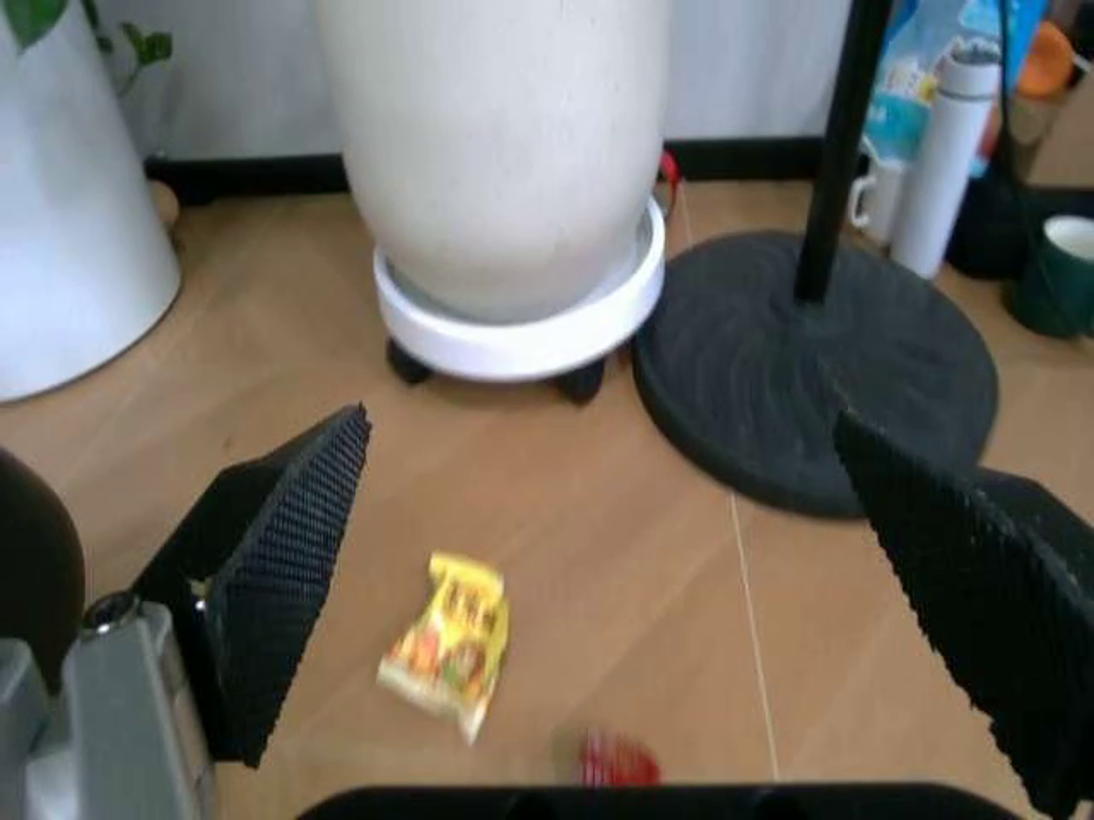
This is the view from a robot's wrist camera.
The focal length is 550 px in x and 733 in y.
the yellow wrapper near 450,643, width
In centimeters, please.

8.8 centimeters

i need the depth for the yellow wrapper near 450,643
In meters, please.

0.500 meters

